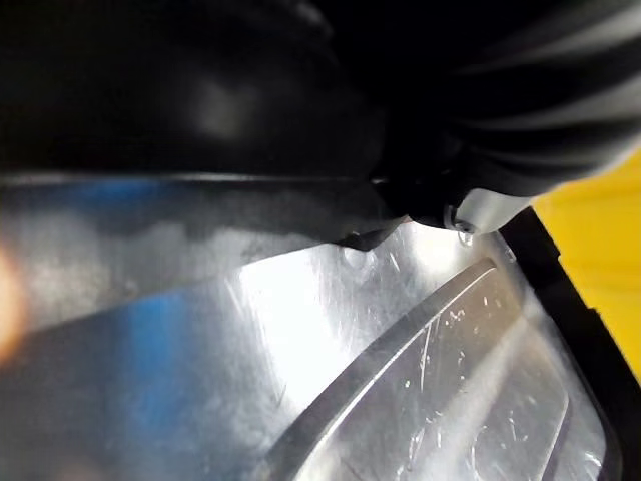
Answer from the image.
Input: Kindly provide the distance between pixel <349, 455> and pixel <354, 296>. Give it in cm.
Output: The direct distance between pixel <349, 455> and pixel <354, 296> works out to 4.0 centimeters.
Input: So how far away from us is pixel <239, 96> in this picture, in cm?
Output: The range from the camera to pixel <239, 96> is 6.1 centimeters.
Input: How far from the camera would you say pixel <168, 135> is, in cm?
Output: The camera is separated from pixel <168, 135> by 5.8 centimeters.
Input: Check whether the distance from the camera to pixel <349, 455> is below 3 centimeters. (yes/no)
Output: No
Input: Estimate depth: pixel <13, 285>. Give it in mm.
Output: From where the picture was taken, pixel <13, 285> is about 44 millimeters away.
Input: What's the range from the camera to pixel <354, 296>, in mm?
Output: Relative to the camera, pixel <354, 296> sits at a depth of 91 millimeters.
